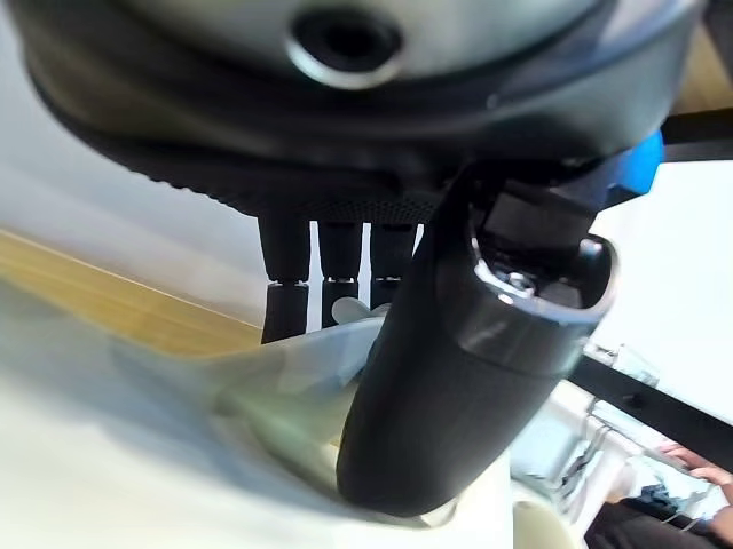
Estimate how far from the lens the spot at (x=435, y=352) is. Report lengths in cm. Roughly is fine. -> 6 centimeters or so.
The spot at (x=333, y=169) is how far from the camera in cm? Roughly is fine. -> Roughly 6 centimeters from the viewpoint.
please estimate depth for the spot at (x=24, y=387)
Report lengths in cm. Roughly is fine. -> 14 centimeters.
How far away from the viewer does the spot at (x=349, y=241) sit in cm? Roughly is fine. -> 15 centimeters, roughly.
